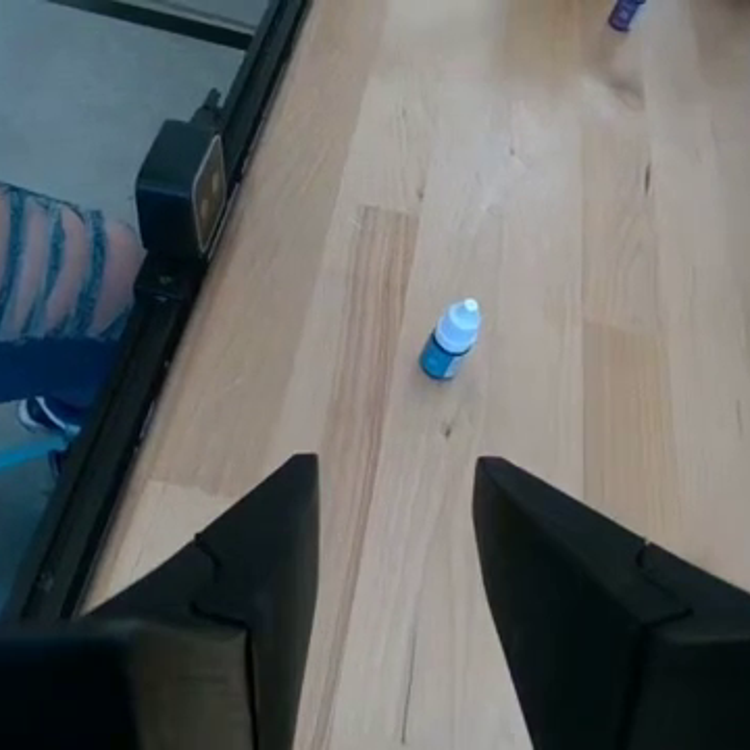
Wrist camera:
1. how far ahead of the gripper tips is the blue bottle at <453, 340> along its axis
Report lengths in cm. A rough figure will do.
19
2. In the left-right direction, how far is the blue bottle at <453, 340> from the fingers in cm? A rough figure will do.
right by 4
